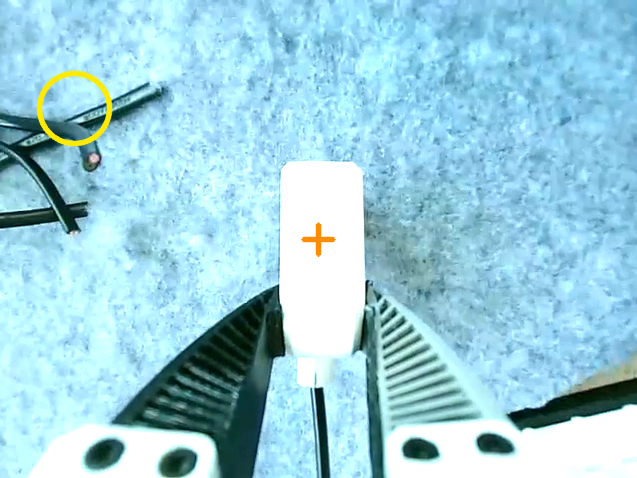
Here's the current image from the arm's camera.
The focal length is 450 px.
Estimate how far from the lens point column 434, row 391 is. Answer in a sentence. The camera's distance to point column 434, row 391 comes out to 8.9 centimeters.
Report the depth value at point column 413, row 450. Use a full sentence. From the lens, point column 413, row 450 is about 7.5 centimeters away.
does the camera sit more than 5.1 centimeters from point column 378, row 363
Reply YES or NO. YES
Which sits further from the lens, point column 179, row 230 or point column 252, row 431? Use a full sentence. Measured from the camera, the farther of point column 252, row 431 and point column 179, row 230 is point column 179, row 230.
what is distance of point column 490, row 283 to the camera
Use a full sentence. The estimated depth of point column 490, row 283 from the camera is 14.0 centimeters.
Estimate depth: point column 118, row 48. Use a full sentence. From the viewpoint of this photo, point column 118, row 48 is 14.7 centimeters away.
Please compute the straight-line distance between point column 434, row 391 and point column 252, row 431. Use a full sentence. Taking depth into account, point column 434, row 391 and point column 252, row 431 are 4.0 centimeters apart.
